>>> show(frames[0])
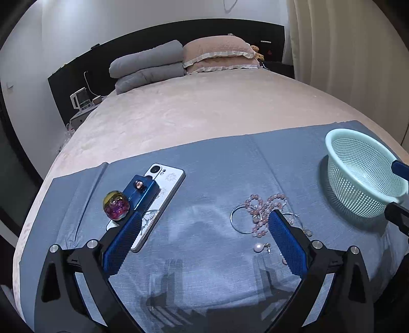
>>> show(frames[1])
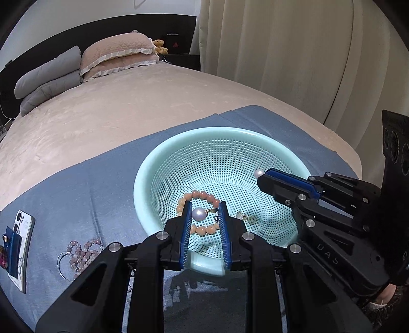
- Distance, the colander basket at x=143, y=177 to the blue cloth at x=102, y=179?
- About 0.130m, straight-line.
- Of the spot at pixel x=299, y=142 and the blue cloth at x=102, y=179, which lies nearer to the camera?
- The blue cloth at x=102, y=179 is the nearer one.
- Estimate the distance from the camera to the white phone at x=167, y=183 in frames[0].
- It's about 0.263m away.
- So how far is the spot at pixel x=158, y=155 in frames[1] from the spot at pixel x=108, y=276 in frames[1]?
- About 0.162m, straight-line.
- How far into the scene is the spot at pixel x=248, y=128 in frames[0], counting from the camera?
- Somewhere near 0.369m.
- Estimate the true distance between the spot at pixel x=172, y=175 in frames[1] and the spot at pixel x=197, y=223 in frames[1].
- Estimated: 0.074m.
